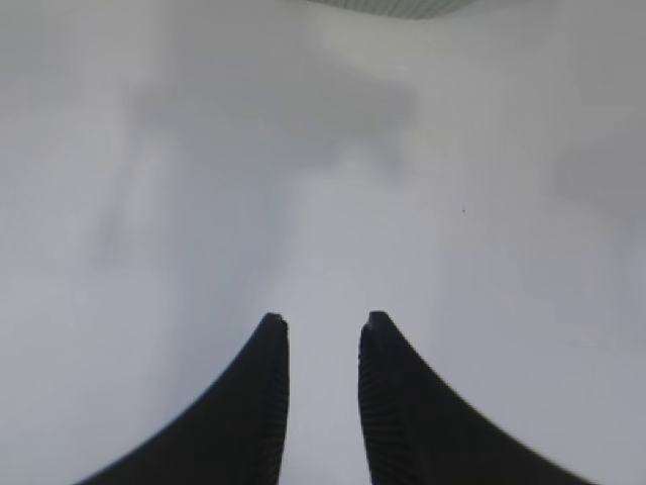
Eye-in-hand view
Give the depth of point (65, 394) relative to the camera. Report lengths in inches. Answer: 11.7 inches
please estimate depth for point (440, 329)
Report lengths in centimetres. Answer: 30.2 centimetres
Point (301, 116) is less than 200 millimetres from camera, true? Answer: Nope
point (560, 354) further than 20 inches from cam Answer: Nope
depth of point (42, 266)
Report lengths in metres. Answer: 0.296 metres
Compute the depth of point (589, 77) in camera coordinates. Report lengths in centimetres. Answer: 30.1 centimetres
